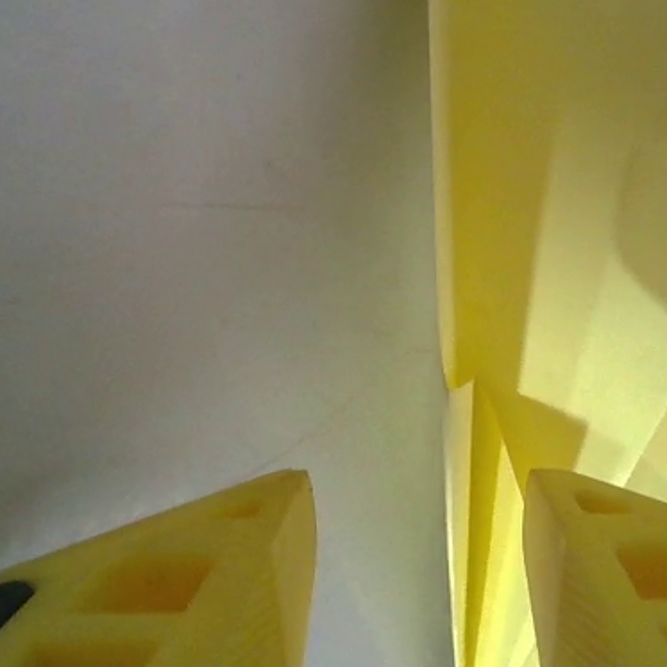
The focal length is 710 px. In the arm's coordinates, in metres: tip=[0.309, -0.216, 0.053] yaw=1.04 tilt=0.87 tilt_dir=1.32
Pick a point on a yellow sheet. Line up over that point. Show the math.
Yellow sheet: pixel (591, 168)
Spot straight below the gripper: (255, 423)
Offset right in the image ≈ 0.041 m
Offset up in the image ≈ 0.040 m
Image right, in the arm's axes = (cos(yaw), sin(yaw)) = (cos(1.04), sin(1.04)) = (0.506, 0.862)
Image up, in the arm's axes = (-sin(yaw), cos(yaw)) = (-0.862, 0.506)
Move = offset right * image right + offset up * image up = 0.041 * (0.506, 0.862) + 0.040 * (-0.862, 0.506) = (-0.014, 0.056) m
New position = tip + move = (0.309, -0.216) + (-0.014, 0.056) = (0.295, -0.160) m
Distance to move = sqrt((-0.014)^2 + 0.056^2) = 0.058 m
Lined up before moving (within 0.02 m)? 0.058 >= 0.02, so no
